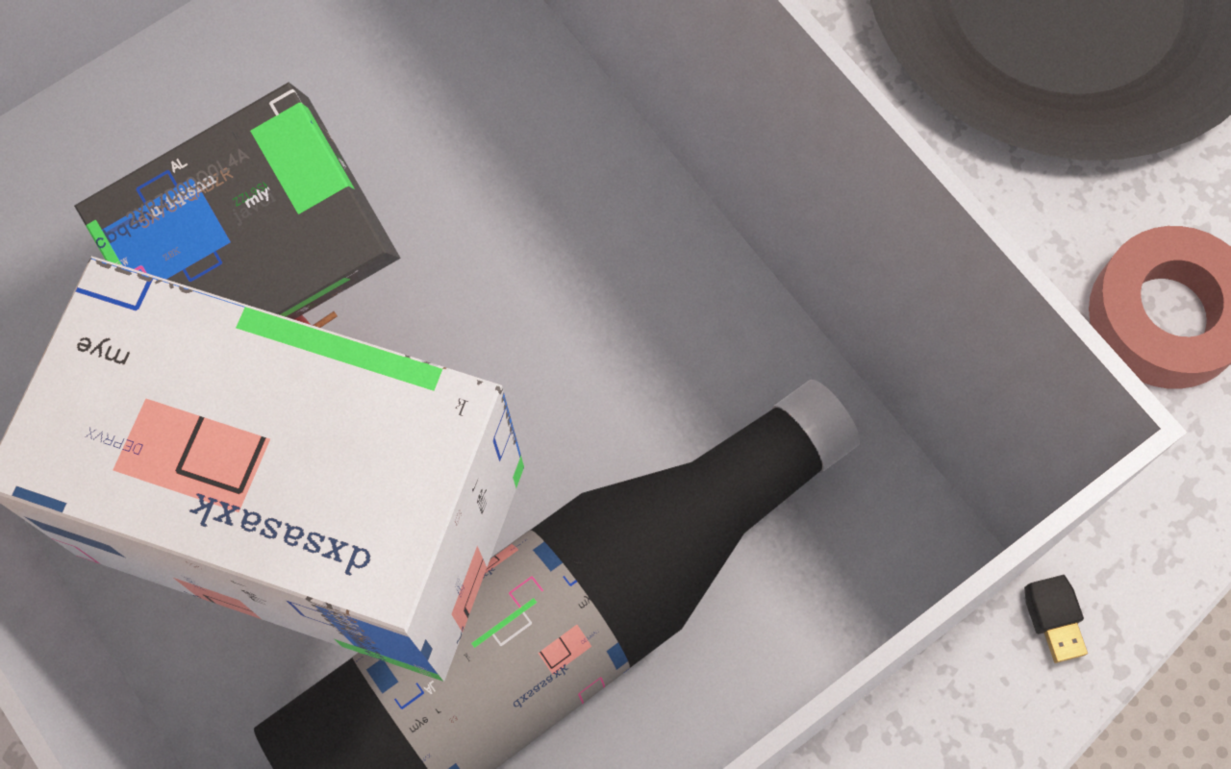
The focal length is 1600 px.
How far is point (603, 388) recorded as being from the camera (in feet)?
2.041

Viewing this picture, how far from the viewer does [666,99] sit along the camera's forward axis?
623 millimetres

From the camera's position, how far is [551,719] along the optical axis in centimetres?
54.4

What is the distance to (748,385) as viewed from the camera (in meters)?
0.623

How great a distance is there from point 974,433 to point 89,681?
0.309 metres

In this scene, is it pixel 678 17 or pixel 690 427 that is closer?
pixel 678 17

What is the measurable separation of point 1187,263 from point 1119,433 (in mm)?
188

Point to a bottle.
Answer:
(565, 607)

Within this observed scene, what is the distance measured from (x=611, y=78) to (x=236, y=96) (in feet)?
0.510

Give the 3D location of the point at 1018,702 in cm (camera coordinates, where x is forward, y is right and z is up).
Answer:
(58.7, 14.8, -11.7)

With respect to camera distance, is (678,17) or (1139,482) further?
(1139,482)

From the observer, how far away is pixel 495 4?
67.8 cm

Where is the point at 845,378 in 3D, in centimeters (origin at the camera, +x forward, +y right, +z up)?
(62.4, 9.0, 0.2)

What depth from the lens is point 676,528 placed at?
1.802 ft

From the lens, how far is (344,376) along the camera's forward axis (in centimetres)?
42.8

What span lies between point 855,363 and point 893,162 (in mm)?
147

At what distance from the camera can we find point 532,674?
0.531 metres

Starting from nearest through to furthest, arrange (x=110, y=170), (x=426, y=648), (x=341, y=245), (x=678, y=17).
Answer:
(x=426, y=648)
(x=341, y=245)
(x=678, y=17)
(x=110, y=170)
